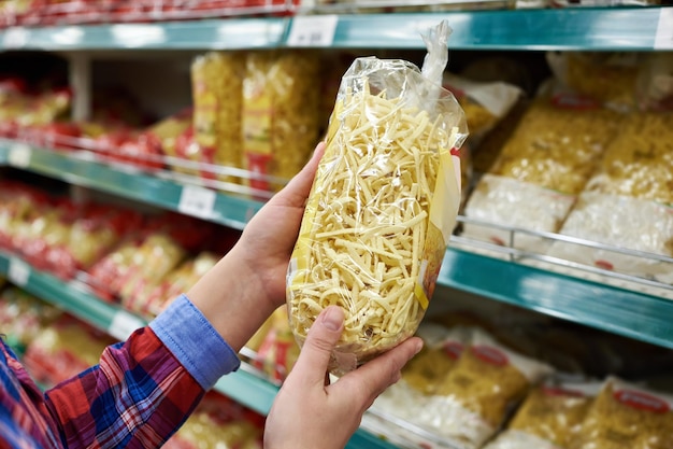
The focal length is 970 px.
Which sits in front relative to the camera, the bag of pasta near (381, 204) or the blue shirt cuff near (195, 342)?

The bag of pasta.

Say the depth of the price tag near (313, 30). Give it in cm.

107.7 centimeters.

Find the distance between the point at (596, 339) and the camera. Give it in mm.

1201 millimeters.

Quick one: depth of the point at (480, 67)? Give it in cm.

118.5 centimeters.

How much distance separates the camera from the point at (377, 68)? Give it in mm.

820 millimeters.

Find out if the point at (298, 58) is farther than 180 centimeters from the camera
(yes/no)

No.

